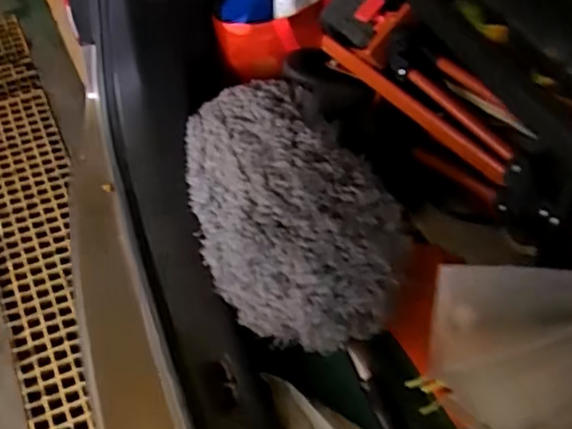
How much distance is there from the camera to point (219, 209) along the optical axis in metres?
0.852

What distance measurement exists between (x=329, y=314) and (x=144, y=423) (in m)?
0.874

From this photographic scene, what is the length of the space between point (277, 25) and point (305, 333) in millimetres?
604

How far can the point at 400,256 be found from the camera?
74.0 cm

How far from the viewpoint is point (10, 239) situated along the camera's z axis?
5.748ft

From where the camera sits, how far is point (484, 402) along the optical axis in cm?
63.3

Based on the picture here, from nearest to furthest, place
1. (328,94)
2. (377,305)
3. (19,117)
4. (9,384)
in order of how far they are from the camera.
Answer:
(377,305), (328,94), (9,384), (19,117)

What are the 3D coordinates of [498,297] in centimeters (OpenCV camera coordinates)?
(23.7, 9.3, 70.1)

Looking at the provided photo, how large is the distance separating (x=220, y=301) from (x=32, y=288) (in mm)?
1002

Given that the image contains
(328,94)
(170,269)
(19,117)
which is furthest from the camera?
(19,117)

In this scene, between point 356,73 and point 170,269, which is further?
point 356,73

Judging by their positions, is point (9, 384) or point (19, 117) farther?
point (19, 117)

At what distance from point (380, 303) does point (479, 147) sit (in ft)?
1.186

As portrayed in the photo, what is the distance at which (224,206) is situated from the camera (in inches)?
33.35

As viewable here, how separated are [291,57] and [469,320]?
64.2 cm

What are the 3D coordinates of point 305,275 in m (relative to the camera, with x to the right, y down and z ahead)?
(0.023, 0.069, 0.715)

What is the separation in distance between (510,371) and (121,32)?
80.7 centimetres

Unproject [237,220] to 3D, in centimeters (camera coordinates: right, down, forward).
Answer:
(-6.2, 0.8, 80.2)

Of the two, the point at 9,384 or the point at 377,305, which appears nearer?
the point at 377,305

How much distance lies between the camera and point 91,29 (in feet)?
3.478

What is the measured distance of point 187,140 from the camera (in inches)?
38.52

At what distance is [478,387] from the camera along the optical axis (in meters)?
0.638

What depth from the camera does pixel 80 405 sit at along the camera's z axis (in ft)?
4.770
